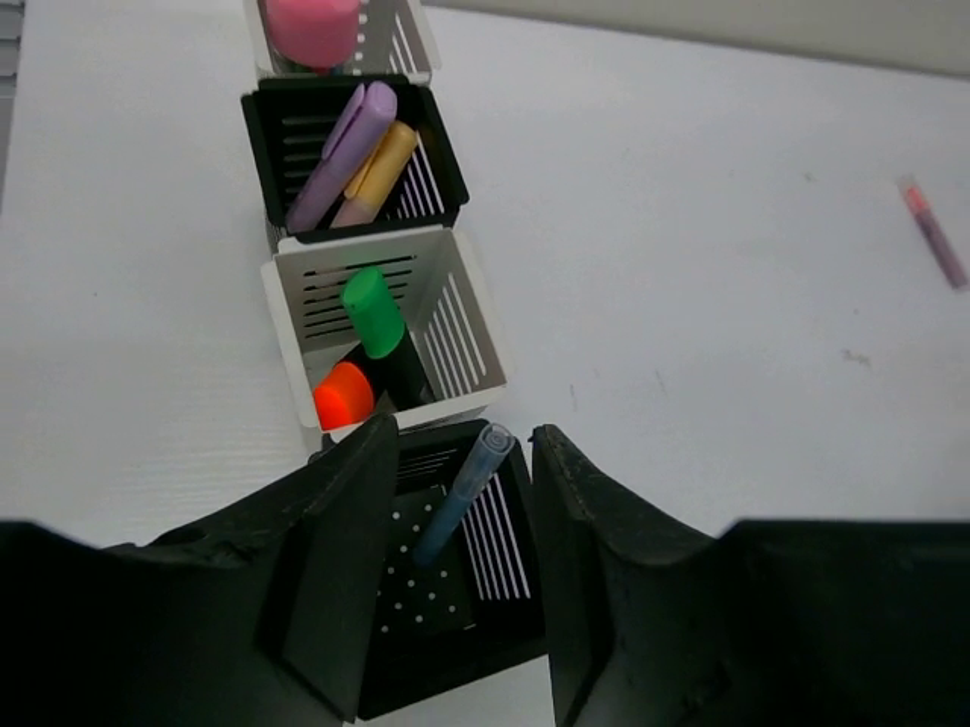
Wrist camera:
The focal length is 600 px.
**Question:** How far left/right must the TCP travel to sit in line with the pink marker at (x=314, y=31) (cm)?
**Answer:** Left by 7 centimetres.

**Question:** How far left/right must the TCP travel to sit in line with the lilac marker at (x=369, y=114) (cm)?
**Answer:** Left by 5 centimetres.

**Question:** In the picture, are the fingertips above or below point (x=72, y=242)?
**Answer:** Below.

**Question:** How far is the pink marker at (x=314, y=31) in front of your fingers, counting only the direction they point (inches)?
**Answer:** 8 inches.

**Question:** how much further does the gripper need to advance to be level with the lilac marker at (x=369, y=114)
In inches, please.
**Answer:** 7 inches.

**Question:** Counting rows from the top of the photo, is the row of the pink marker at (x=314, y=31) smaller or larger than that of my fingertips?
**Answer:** Smaller.

